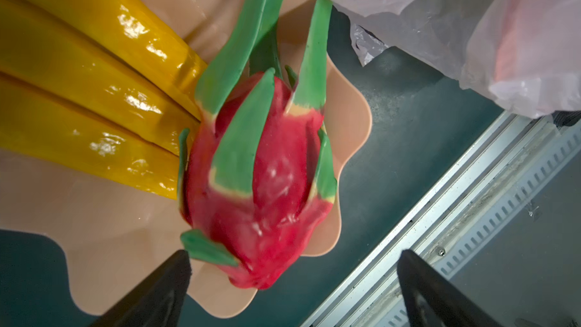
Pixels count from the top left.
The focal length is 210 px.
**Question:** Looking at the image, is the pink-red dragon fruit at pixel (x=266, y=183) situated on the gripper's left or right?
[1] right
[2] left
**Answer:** 2

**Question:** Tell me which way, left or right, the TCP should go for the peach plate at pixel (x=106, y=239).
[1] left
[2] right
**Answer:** 1

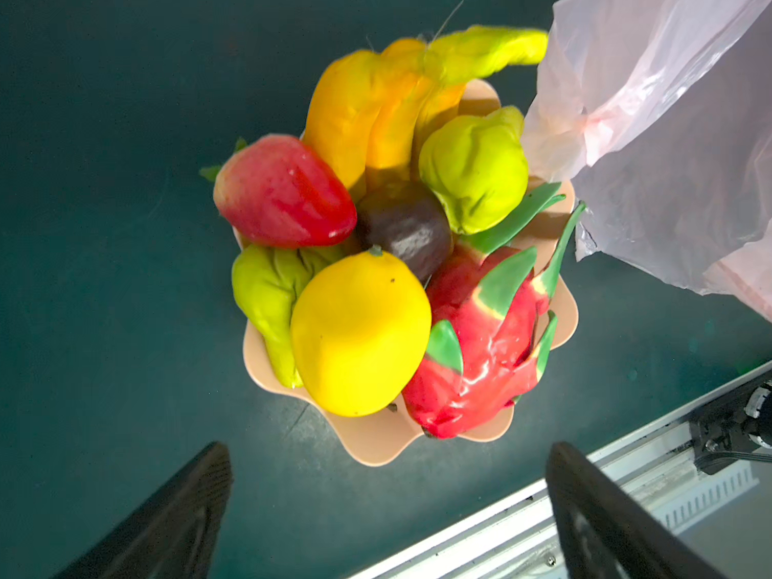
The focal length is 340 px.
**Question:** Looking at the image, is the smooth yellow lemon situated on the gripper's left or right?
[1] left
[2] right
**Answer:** 1

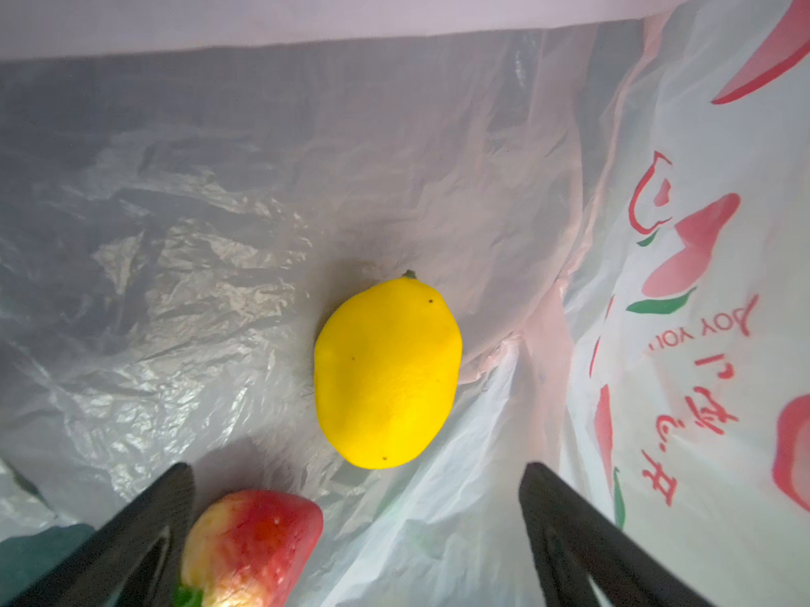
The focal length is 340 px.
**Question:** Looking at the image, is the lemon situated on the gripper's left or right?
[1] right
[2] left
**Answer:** 1

